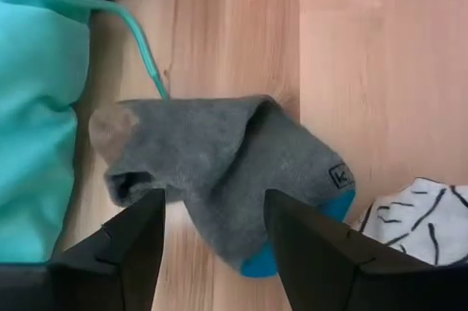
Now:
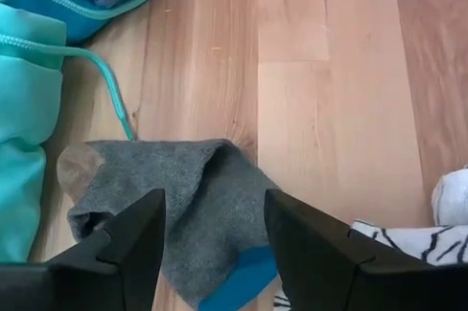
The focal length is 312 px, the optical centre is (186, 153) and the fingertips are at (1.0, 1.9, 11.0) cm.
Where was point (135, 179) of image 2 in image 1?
[172, 139]
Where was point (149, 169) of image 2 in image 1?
[186, 128]
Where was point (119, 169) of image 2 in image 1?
[154, 129]
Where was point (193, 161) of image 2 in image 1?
[233, 118]
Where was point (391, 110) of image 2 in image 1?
[453, 60]
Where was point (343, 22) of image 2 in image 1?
out of view
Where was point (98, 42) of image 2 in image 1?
out of view
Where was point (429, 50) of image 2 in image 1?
out of view
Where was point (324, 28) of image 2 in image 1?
out of view
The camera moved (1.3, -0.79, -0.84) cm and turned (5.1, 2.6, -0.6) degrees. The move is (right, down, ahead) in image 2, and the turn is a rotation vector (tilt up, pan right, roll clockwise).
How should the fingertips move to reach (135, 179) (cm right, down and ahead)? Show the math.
In image 1: (172, 139)
Lens distortion: small
Corrected for the turn = (172, 139) rotated by (-5.1, -2.6, 0.6) degrees = (158, 167)
Disparity in x = 158 - 135 = 23 px
Pixels from centre = 158 - 186 = -28 px
Depth = (focal length × move right - pixels from centre × move ahead) / disparity = (312 × 1.3 - (-28) × (-0.84)) / 23 = (405.6 - 23.52) / 23 = 382.08 / 23 = 16.6 cm
Right of the camera = (x - centre x) × depth / focal length = (135 - 186) × 16.6 / 312 = -2.7 cm
Down from the camera = (y - centre y) × depth / focal length = (179 - 153) × 16.6 / 312 = 1.4 cm
From the fingertips = (right, down, depth) - fingertips = (-2.7, 1.4, 16.6) - (1.0, 1.9, 11.0) = (-3.7, -0.5, 5.6) cm
Between the fingers? no
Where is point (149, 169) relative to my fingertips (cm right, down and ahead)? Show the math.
In image 1: (186, 128)
Lens distortion: small
Corrected for the turn = (186, 128) rotated by (-5.1, -2.6, 0.6) degrees = (172, 156)
Disparity in x = 172 - 149 = 23 px
Pixels from centre = 172 - 186 = -14 px
Depth = (focal length × move right - pixels from centre × move ahead) / disparity = (312 × 1.3 - (-14) × (-0.84)) / 23 = (405.6 - 11.76) / 23 = 393.84 / 23 = 17.1 cm
Right of the camera = (x - centre x) × depth / focal length = (149 - 186) × 17.1 / 312 = -2.0 cm
Down from the camera = (y - centre y) × depth / focal length = (169 - 153) × 17.1 / 312 = 0.9 cm
From the fingertips = (right, down, depth) - fingertips = (-2.0, 0.9, 17.1) - (1.0, 1.9, 11.0) = (-3.0, -1.0, 6.1) cm
Between the fingers? no
